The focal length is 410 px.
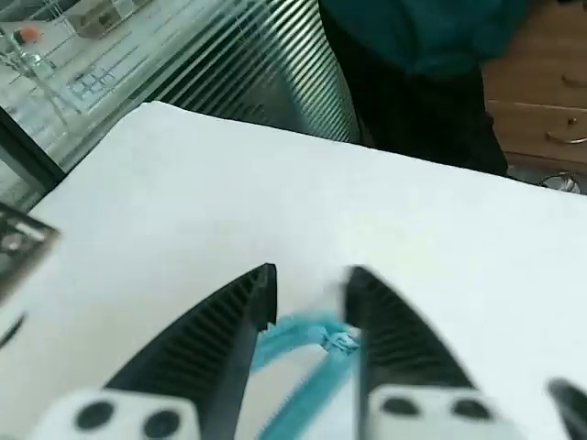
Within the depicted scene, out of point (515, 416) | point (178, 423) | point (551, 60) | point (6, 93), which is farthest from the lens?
point (551, 60)

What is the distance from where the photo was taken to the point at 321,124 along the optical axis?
1.36m

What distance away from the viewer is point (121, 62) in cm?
74.9

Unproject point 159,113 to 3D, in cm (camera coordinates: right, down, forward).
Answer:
(-22.4, -16.6, 64.4)

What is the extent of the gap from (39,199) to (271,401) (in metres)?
0.47

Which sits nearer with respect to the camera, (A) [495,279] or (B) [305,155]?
(A) [495,279]

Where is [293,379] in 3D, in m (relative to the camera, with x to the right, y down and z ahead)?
(-0.008, 0.134, 0.350)

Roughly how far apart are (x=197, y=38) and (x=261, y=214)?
55.6 centimetres

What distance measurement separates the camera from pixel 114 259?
0.48 metres

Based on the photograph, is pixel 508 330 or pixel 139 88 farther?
pixel 139 88

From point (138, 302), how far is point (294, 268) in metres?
0.17

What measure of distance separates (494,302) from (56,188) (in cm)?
56.9

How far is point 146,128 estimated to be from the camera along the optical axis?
24.62 inches

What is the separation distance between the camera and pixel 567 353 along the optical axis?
31.6cm

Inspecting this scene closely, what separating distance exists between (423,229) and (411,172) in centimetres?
7.8

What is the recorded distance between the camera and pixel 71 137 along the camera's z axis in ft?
2.14

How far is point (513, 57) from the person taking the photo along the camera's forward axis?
1.18 meters

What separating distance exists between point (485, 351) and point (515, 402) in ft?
0.14

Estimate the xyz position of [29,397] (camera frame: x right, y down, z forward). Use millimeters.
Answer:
(-261, 169, 393)

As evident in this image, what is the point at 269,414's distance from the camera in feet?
1.10

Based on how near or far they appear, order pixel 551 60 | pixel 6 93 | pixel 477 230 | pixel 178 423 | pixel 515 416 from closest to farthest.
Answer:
1. pixel 178 423
2. pixel 515 416
3. pixel 477 230
4. pixel 6 93
5. pixel 551 60

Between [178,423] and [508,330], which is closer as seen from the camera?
[178,423]

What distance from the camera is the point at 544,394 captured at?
0.30 metres
